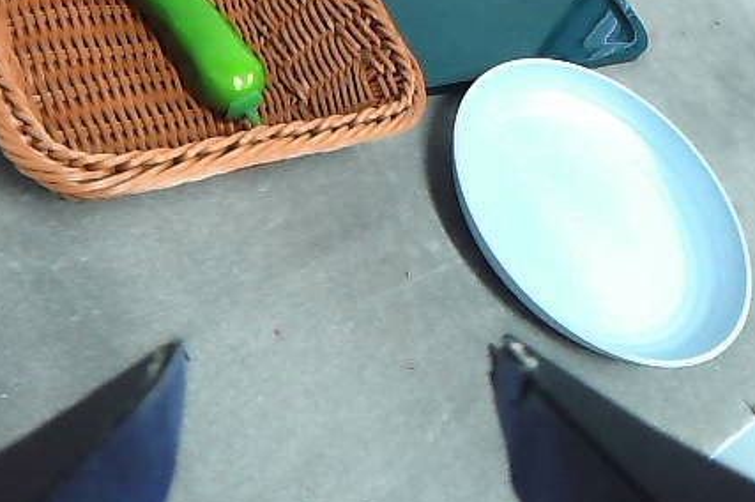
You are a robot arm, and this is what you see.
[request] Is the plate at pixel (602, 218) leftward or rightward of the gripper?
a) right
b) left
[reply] a
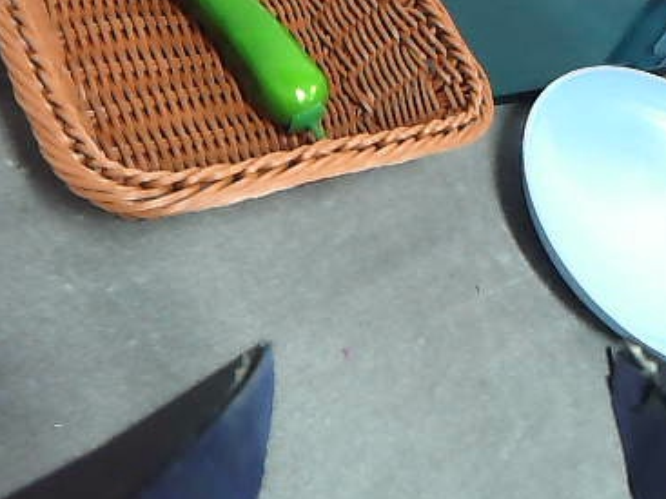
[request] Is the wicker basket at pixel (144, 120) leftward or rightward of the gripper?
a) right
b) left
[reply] b
